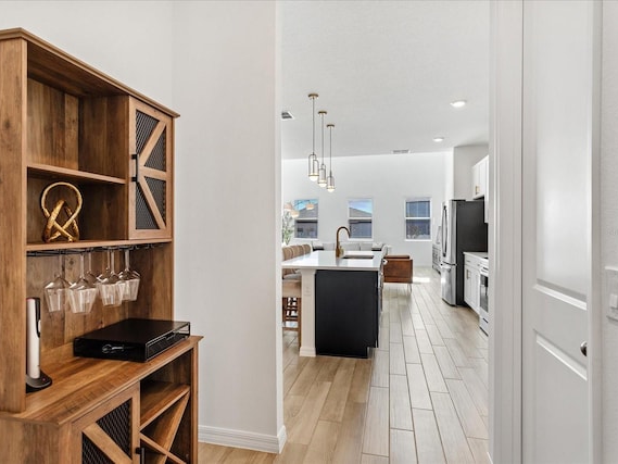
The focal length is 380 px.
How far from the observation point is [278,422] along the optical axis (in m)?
2.12

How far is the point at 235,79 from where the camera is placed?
6.97ft

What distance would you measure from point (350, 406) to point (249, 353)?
0.95 metres

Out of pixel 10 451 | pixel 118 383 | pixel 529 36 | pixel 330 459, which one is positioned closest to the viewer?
pixel 10 451

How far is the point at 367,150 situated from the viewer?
8.31 m

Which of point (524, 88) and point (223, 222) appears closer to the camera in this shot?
point (524, 88)

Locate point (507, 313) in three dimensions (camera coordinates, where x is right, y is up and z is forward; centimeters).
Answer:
(90, -37, 175)

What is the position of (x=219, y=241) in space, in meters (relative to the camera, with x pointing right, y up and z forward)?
(-0.50, -0.06, 2.16)

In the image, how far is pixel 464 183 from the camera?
7.53 m

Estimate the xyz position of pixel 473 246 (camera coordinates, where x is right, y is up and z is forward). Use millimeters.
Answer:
(2475, -213, 5861)

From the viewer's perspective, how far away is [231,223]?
2.14 meters

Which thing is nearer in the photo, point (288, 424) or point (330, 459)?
point (330, 459)

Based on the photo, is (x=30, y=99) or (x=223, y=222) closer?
(x=30, y=99)

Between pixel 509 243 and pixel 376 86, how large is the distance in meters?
3.15

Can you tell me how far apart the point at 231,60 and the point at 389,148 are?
20.8 feet

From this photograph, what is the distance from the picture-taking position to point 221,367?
217 cm

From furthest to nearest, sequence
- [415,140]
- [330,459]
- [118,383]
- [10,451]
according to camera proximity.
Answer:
[415,140] > [330,459] > [118,383] > [10,451]

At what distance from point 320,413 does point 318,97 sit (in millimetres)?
3579

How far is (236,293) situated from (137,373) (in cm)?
84

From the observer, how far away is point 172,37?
2.21 m

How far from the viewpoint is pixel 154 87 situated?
2.07 metres

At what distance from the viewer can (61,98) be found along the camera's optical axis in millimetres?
1491

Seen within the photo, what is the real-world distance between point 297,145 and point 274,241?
19.5 feet
